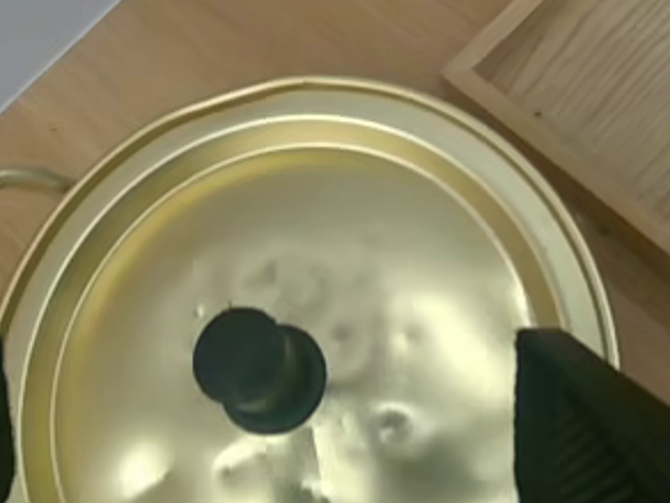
Operator: Could you estimate how far the black knob seen at [258, 366] is from the camera?
a) 0.417 meters
b) 0.206 meters
c) 1.714 meters
d) 0.846 meters
Robot: b
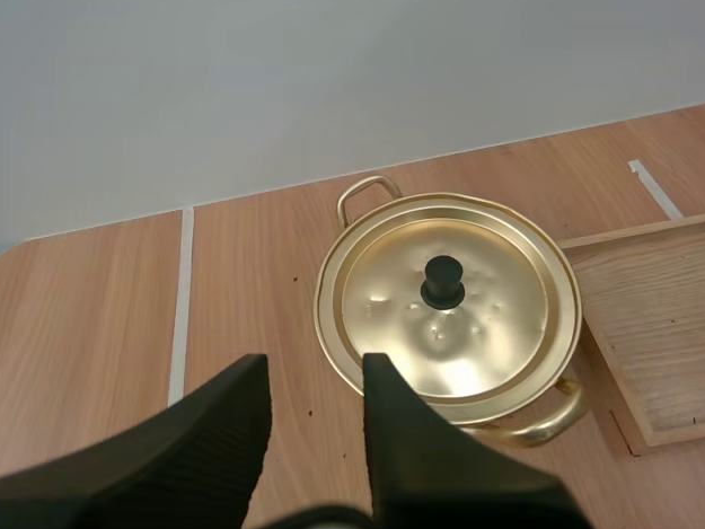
Operator: Could you estimate how far the shiny gold metal pot seen at [446, 381] is from the camera?
a) 0.254 meters
b) 0.529 meters
Robot: a
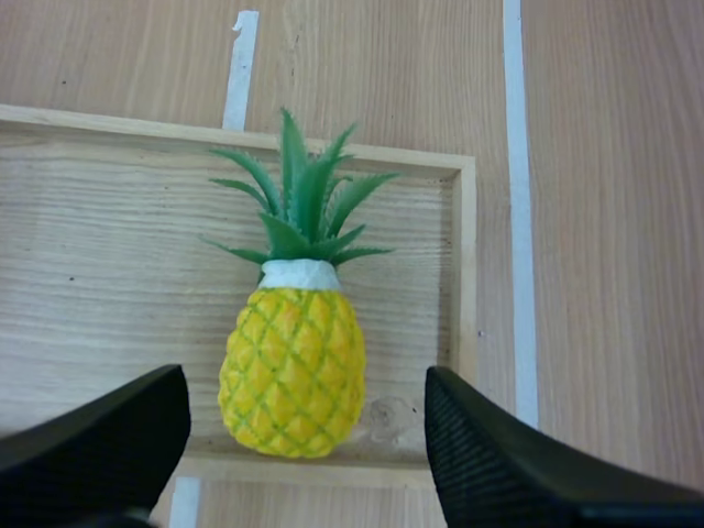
Operator: Could you estimate how far the tray seen at [100, 265] is from the camera?
a) 0.409 meters
b) 0.102 meters
c) 0.204 meters
d) 0.819 meters
Robot: c
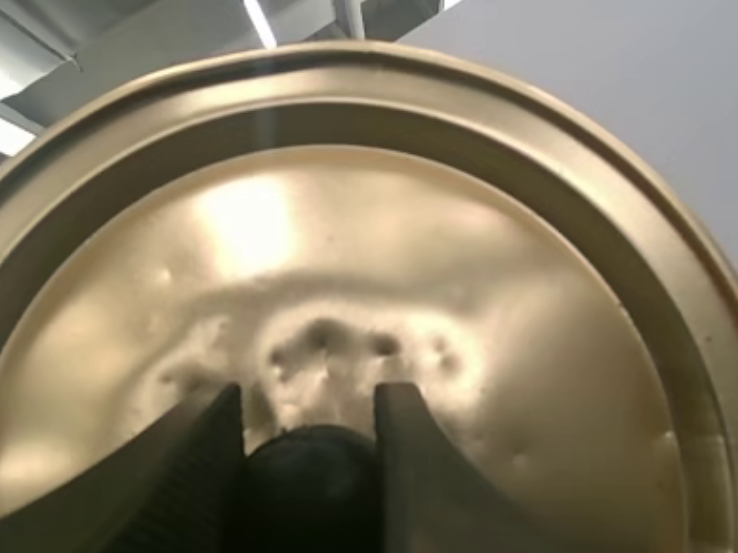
Operator: Could you estimate how far the surface at [542, 4] is from the camera?
a) 0.200 meters
b) 0.363 meters
c) 0.110 meters
d) 0.659 meters
Robot: b
